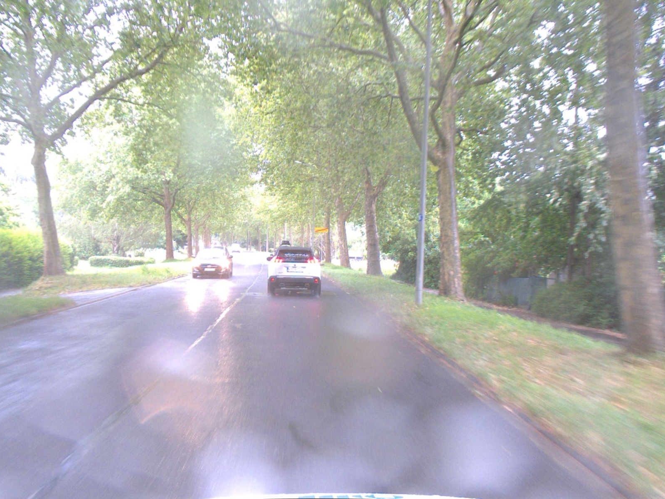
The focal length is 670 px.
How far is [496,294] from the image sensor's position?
34832 mm

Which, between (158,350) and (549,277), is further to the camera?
(549,277)

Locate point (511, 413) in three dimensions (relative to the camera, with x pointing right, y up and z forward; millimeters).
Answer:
(1770, -1542, 6679)

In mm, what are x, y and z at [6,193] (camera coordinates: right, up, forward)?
(-22934, 3771, 46593)

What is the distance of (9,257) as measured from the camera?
31.6m

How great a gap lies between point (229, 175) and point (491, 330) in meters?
46.6

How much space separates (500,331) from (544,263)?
17.6 m

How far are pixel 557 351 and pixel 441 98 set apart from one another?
37.3 feet

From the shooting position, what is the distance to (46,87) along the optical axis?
26.2 m

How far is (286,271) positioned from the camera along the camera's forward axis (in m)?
21.1

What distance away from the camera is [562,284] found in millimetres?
24852

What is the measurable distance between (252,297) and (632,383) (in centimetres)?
1493

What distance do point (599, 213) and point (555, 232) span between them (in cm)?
389

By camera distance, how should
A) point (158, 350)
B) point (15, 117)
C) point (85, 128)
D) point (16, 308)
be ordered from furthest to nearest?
point (85, 128) → point (15, 117) → point (16, 308) → point (158, 350)

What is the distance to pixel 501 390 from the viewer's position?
7.24m

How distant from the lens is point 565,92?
18155 millimetres

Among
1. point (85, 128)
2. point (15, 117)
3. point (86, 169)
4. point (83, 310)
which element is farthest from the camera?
point (86, 169)

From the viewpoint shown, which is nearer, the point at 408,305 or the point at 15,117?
the point at 408,305

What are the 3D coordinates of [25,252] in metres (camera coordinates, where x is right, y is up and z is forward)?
(-15.32, -0.16, 33.09)

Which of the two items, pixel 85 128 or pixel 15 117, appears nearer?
pixel 15 117

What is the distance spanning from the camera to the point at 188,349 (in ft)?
32.8

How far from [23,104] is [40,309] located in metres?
14.7

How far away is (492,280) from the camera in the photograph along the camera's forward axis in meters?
34.9
